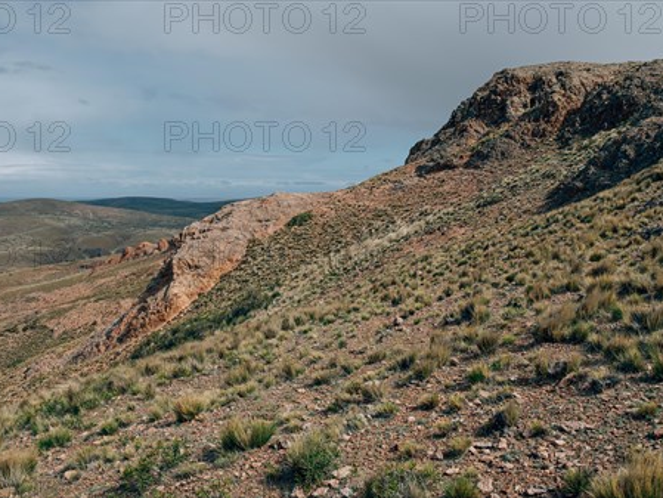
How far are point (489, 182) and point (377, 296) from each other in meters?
18.4

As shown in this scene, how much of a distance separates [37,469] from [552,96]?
129 feet

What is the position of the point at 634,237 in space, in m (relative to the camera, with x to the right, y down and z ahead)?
(8.85, -0.34, 14.83)

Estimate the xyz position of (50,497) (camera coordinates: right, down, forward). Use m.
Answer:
(-4.44, 3.92, 7.56)

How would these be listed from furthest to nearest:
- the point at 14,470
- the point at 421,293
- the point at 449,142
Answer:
the point at 449,142, the point at 421,293, the point at 14,470

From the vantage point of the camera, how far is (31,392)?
19.2m

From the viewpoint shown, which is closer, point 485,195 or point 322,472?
point 322,472

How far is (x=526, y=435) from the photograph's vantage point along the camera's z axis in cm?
663

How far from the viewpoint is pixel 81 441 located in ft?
32.0

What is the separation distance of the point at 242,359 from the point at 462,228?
597 inches

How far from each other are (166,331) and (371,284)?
1112 cm

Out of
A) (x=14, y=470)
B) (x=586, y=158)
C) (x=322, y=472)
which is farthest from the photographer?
(x=586, y=158)

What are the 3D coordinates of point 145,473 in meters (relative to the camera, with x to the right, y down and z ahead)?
(-2.88, 3.47, 7.46)

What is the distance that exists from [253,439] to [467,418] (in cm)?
339

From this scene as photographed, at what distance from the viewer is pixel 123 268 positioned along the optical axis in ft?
193

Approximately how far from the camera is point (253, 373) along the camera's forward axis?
12.7 metres

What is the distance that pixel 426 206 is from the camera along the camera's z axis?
33.2 metres

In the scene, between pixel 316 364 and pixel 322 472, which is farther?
pixel 316 364

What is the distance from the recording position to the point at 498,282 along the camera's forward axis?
49.8 ft

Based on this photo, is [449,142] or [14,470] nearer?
[14,470]

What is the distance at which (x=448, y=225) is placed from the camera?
26.5 m

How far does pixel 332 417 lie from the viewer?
8.73m

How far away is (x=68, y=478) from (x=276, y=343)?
787 cm
